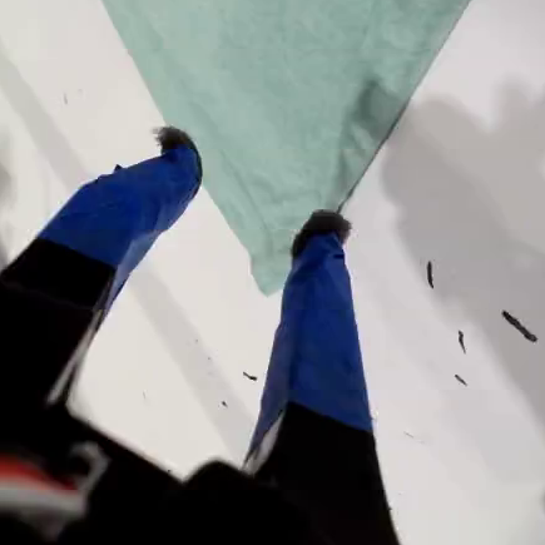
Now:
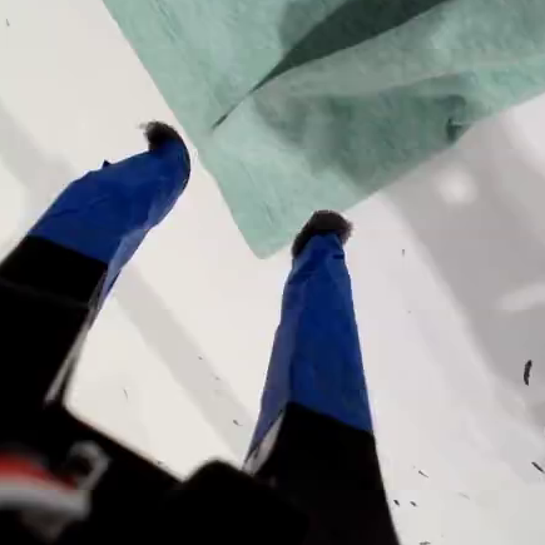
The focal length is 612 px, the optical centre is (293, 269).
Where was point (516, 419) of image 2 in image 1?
[434, 328]
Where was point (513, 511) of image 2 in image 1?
[449, 442]
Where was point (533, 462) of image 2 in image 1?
[456, 375]
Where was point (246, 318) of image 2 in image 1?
[228, 286]
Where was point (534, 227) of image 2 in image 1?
[414, 134]
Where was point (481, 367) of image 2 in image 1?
[399, 281]
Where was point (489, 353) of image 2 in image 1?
[402, 265]
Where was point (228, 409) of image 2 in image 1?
[217, 388]
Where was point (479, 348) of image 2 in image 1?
[395, 262]
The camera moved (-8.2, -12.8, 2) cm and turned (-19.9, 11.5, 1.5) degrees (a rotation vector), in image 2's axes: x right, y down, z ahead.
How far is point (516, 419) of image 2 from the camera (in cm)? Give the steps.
Match in image 1: (434, 328)
Lens distortion: small
With the camera's turn undone = (434, 328) rotated by (19.9, -11.5, -1.5) degrees = (308, 110)
Parallax in y = 110 - 419 = -309 px
Pixels from centre = 110 - 269 = -159 px
Depth = (focal length * move down - pixels from centre * move ahead) / parallax = (612 * (-12.8) - (-159) * 2) / (-309) = (-7833.6 - (-318)) / (-309) = -7515.6 / (-309) = 24.3 cm
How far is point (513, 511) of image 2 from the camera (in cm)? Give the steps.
Match in image 1: (449, 442)
Lens distortion: small
With the camera's turn undone = (449, 442) rotated by (19.9, -11.5, -1.5) degrees = (320, 220)
Parallax in y = 220 - 511 = -291 px
Pixels from centre = 220 - 269 = -49 px
Depth = (focal length * move down - pixels from centre * move ahead) / parallax = (612 * (-12.8) - (-49) * 2) / (-291) = (-7833.6 - (-98)) / (-291) = -7735.6 / (-291) = 26.6 cm
